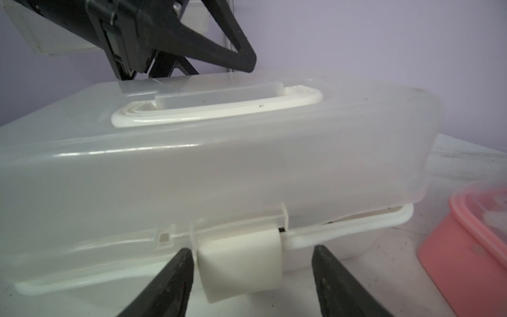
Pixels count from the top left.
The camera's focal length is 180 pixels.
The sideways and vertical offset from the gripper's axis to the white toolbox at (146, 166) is 45 mm to the left and 50 mm up.
